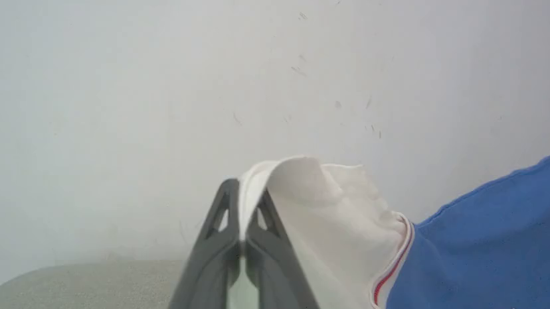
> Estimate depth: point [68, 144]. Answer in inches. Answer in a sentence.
From the viewpoint of this photo, point [68, 144] is 23.0 in away.
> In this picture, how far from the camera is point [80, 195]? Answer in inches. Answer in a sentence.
Along the camera's viewing axis, point [80, 195] is 24.6 in out.
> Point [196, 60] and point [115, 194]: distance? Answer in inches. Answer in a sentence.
As the crow flies, point [196, 60] to point [115, 194] is 12.3 in.
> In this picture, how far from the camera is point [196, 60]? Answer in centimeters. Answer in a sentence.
The z-distance from the camera to point [196, 60] is 57.0 cm.
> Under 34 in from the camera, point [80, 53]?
yes
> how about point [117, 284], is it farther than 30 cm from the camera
yes
